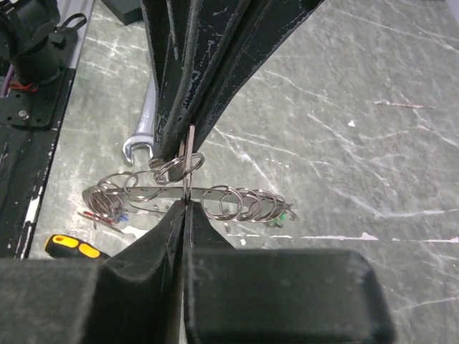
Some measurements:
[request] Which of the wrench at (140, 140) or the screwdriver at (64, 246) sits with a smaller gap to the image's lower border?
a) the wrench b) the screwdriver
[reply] b) the screwdriver
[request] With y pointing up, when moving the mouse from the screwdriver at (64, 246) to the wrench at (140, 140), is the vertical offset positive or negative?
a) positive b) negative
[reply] a) positive
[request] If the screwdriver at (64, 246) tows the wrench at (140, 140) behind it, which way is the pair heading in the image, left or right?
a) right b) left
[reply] b) left
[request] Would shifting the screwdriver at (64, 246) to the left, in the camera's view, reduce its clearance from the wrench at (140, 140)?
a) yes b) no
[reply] b) no
